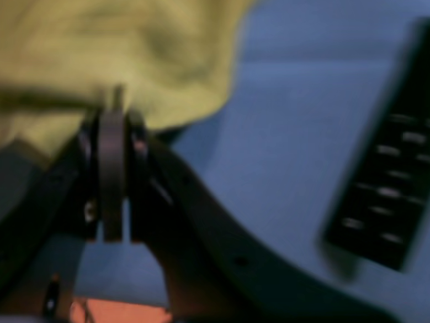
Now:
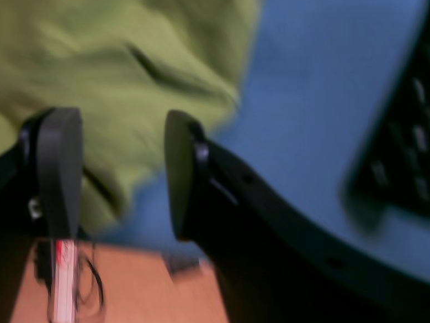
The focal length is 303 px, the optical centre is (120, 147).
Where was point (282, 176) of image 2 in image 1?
[263, 228]
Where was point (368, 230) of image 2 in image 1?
[344, 280]
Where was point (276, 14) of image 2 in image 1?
[255, 75]
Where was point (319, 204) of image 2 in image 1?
[298, 255]
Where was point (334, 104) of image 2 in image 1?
[310, 161]
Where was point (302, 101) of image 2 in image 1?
[280, 157]
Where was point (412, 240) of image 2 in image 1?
[383, 290]
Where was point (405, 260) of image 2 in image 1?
hidden
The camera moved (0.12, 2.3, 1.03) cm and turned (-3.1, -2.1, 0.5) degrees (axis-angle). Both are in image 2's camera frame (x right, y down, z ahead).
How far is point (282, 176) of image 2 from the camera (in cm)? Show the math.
Same point in image 1: (263, 228)
Lens distortion: small
Corrected for the turn = (263, 228) rotated by (3.1, 2.1, -0.5) degrees = (276, 211)
Shift in y = 211 - 176 = 35 px
Pixels from centre = 211 - 147 = 64 px
Depth = (focal length × move down - pixels from centre × move ahead) / shift = (303 × 2.3 - 64 × 1.03) / 35 = (696.9 - 65.92) / 35 = 630.98 / 35 = 18.0 cm
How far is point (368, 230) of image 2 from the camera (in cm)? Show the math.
Same point in image 1: (344, 280)
Lens distortion: small
Corrected for the turn = (344, 280) rotated by (3.1, 2.1, -0.5) degrees = (358, 262)
Shift in y = 262 - 230 = 32 px
Pixels from centre = 262 - 147 = 115 px
Depth = (focal length × move down - pixels from centre × move ahead) / shift = (303 × 2.3 - 115 × 1.03) / 32 = (696.9 - 118.45) / 32 = 578.45 / 32 = 18.1 cm
